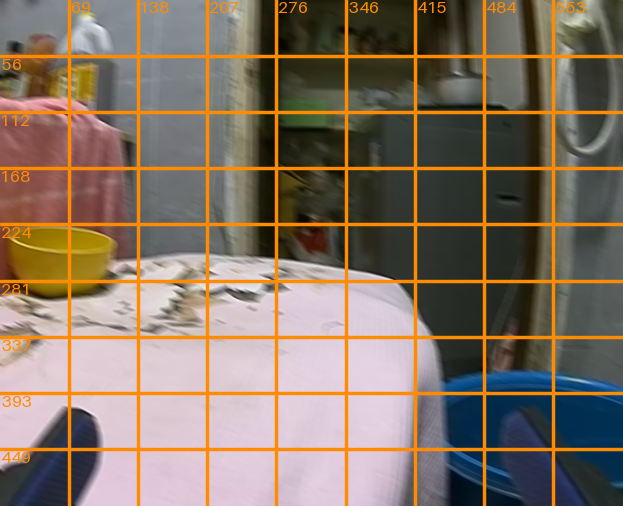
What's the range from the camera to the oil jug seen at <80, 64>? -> 75.2 cm
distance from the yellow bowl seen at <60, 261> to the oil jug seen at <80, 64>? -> 49.0 cm
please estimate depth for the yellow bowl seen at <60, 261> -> 46.4 cm
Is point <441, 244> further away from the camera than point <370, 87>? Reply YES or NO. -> NO
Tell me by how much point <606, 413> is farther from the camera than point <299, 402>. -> 15.9 cm
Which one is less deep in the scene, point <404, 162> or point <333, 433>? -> point <333, 433>
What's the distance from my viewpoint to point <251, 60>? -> 94.0 cm
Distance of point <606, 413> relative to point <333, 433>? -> 37.6 cm
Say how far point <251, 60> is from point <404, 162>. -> 54.1 cm
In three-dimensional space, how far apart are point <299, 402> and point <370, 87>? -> 215.0 cm
